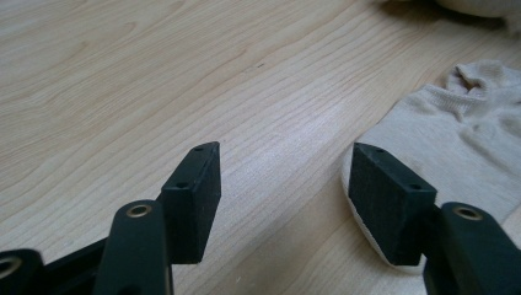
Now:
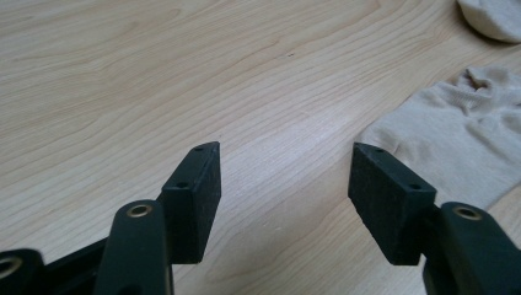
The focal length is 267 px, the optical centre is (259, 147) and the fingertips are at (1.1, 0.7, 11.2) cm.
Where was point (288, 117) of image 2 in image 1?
[260, 141]
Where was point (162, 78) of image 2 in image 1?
[115, 107]
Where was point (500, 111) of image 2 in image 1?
[497, 113]
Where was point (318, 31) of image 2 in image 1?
[290, 34]
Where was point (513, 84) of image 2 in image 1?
[508, 79]
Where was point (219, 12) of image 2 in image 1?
[179, 22]
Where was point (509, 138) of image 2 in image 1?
[509, 144]
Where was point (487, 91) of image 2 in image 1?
[481, 92]
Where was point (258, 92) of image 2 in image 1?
[225, 114]
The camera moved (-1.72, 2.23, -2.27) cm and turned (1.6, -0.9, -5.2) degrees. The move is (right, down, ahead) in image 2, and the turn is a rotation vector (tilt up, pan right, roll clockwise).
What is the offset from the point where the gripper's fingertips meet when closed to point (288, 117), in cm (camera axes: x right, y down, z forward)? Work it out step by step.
In image 1: (260, 141)
Lens distortion: small
Corrected for the turn = (260, 141) rotated by (-1.6, 0.9, 5.2) degrees = (264, 149)
Shift in y = 149 - 117 = 32 px
Pixels from centre = 149 - 147 = 2 px
Depth = (focal length · move down - pixels from centre · move ahead) / shift = (267 · 2.23 - 2 · (-2.27)) / 32 = (595.41 - (-4.54)) / 32 = 599.95 / 32 = 18.7 cm
Right of the camera = (x - centre x) · depth / focal length = (288 - 259) · 18.7 / 267 = 2.0 cm
Down from the camera = (y - centre y) · depth / focal length = (117 - 147) · 18.7 / 267 = -2.1 cm
From the fingertips = (right, down, depth) - fingertips = (2.0, -2.1, 18.7) - (1.1, 0.7, 11.2) = (0.9, -2.8, 7.5) cm
If I closed now, would that point be between the fingertips? no
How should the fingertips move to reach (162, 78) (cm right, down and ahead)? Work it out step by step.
In image 1: (115, 107)
Lens distortion: small
Corrected for the turn = (115, 107) rotated by (-1.6, 0.9, 5.2) degrees = (125, 102)
Shift in x = 125 - 162 = -37 px
Pixels from centre = 125 - 259 = -134 px
Depth = (focal length · move right - pixels from centre · move ahead) / shift = (267 · (-1.72) - (-134) · (-2.27)) / (-37) = (-459.24 - 304.18) / (-37) = -763.42 / (-37) = 20.6 cm
Right of the camera = (x - centre x) · depth / focal length = (162 - 259) · 20.6 / 267 = -7.5 cm
Down from the camera = (y - centre y) · depth / focal length = (78 - 147) · 20.6 / 267 = -5.3 cm
From the fingertips = (right, down, depth) - fingertips = (-7.5, -5.3, 20.6) - (1.1, 0.7, 11.2) = (-8.6, -6.0, 9.4) cm
If I closed now, would that point be between the fingertips? no
